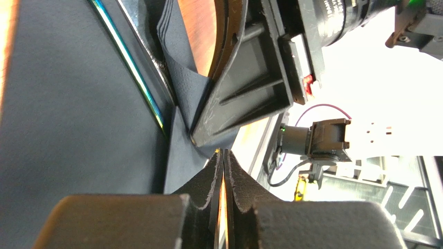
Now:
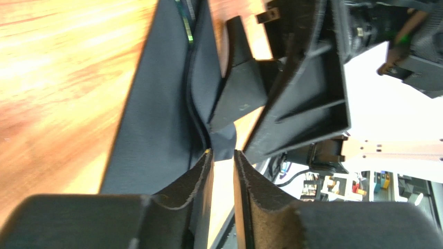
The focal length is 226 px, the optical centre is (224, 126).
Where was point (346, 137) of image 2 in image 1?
[349, 121]
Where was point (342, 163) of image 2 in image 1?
[346, 150]
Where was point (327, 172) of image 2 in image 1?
[329, 161]
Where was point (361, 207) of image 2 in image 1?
on the gripper
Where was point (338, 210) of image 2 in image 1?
on the gripper
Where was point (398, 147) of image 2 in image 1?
[410, 131]
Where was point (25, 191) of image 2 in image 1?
out of view
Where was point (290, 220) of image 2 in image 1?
on the gripper
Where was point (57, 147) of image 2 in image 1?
out of view
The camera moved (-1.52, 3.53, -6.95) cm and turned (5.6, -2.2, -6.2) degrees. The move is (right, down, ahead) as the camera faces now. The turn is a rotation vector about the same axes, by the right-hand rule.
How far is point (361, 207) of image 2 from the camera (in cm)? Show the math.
Same point in image 1: it moves with the camera, so can't triangulate
Depth by eye: about 3.2 cm
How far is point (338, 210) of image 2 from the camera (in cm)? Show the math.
Same point in image 1: it moves with the camera, so can't triangulate
Depth by eye: about 3.2 cm
